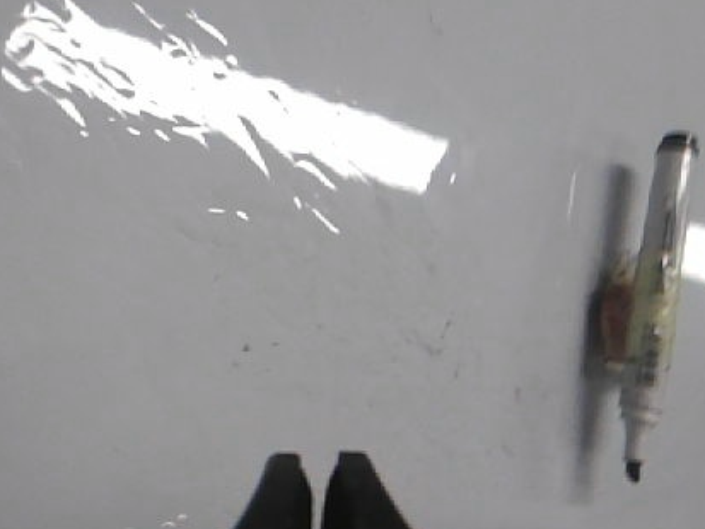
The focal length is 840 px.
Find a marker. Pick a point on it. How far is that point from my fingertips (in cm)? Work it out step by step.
Where the fingertips would meet: at (319, 513), depth ≈ 11.6 cm
Marker: at (652, 321), depth ≈ 30.3 cm
Forward = object depth − fingertip depth = 30.3 − 11.6 = 18.7 cm
Right of the fingertips ≈ 11.9 cm
Down from the fingertips ≈ -1.6 cm
Total distance = √(forward² + right² + down²) = √(18.7² + 11.9² + (-1.6)²) = 22.2 cm
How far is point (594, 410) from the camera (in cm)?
32.0
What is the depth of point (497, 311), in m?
0.302
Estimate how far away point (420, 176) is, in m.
0.293
